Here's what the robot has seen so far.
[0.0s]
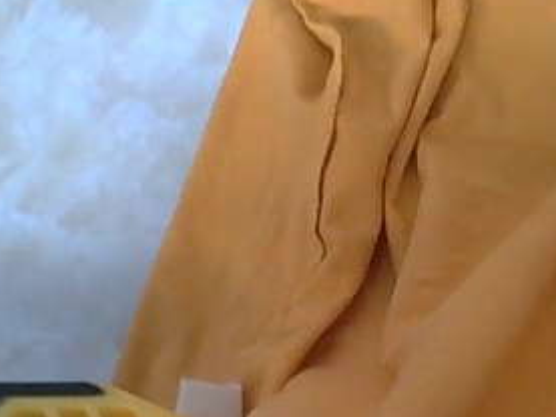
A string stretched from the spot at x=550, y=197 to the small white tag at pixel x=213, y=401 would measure 0.13 m.
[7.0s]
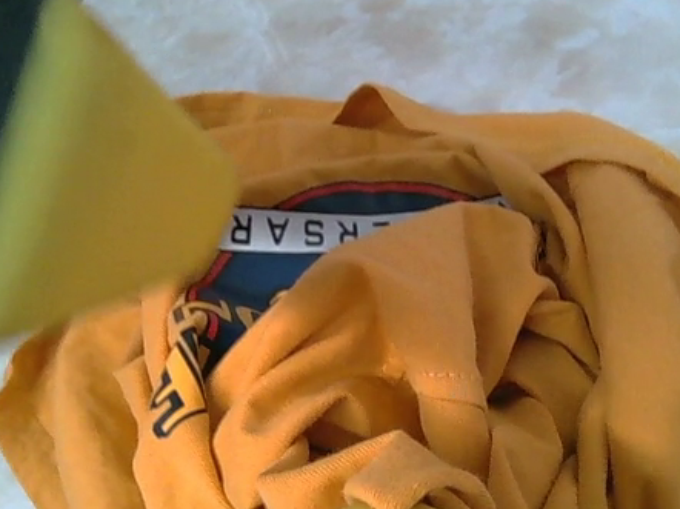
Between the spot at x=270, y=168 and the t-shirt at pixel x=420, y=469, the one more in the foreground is the t-shirt at pixel x=420, y=469.
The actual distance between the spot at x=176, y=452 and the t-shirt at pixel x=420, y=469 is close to 0.08 m.
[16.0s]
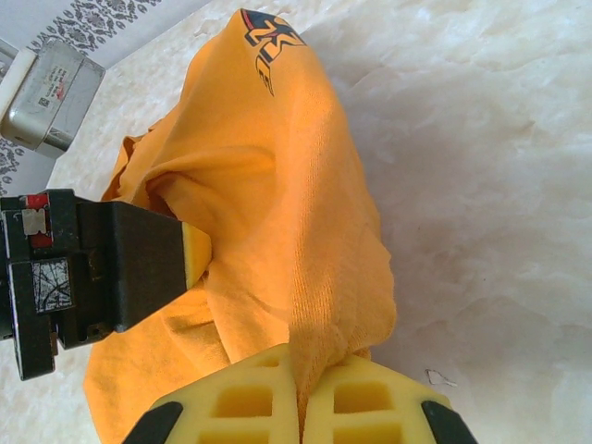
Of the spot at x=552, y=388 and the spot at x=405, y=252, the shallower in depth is the spot at x=552, y=388.
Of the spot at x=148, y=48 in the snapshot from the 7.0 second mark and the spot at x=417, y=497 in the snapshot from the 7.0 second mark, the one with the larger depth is the spot at x=148, y=48 in the snapshot from the 7.0 second mark.
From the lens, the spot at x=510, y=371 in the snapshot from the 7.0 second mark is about 0.16 m away.
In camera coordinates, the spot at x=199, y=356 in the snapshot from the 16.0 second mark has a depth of 0.21 m.
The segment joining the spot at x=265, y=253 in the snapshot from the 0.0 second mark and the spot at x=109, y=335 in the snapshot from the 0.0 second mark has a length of 0.10 m.
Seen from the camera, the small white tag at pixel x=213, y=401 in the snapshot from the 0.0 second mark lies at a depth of 0.27 m.
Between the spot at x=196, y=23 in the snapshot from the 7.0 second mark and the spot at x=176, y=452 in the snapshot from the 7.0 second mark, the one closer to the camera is the spot at x=176, y=452 in the snapshot from the 7.0 second mark.
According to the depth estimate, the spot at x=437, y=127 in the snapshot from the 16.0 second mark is 0.25 m from the camera.
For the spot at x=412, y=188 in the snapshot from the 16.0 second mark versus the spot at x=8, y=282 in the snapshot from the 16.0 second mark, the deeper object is the spot at x=412, y=188 in the snapshot from the 16.0 second mark.
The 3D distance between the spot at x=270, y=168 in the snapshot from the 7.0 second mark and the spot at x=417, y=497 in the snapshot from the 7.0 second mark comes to 0.22 m.
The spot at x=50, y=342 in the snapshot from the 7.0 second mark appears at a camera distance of 0.30 m.
